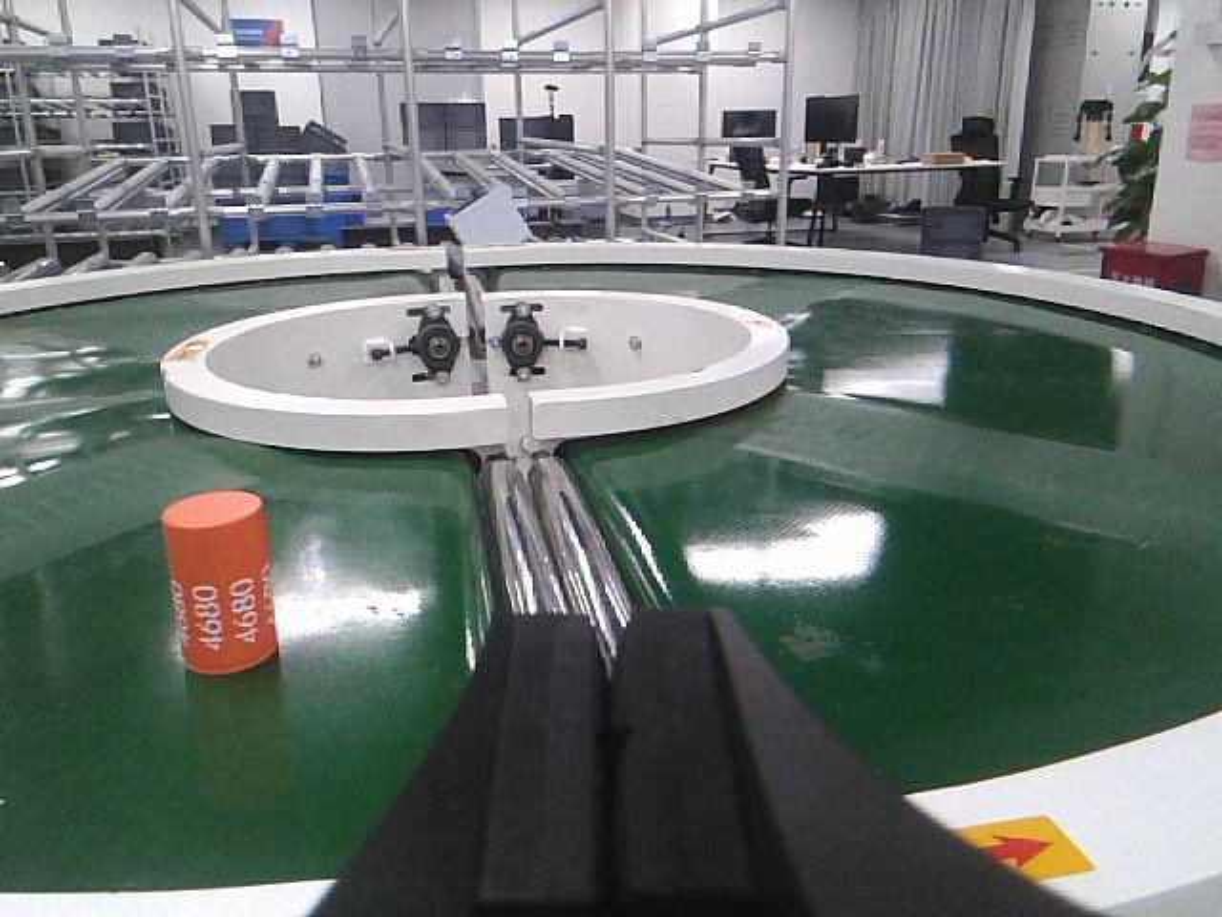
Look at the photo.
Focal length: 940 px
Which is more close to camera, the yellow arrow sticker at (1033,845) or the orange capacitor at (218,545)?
The closer one is the yellow arrow sticker.

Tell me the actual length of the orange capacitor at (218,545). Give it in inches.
Estimated 3.4 inches.

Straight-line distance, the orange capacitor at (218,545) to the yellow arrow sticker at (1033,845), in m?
Around 0.351 meters, point to point.

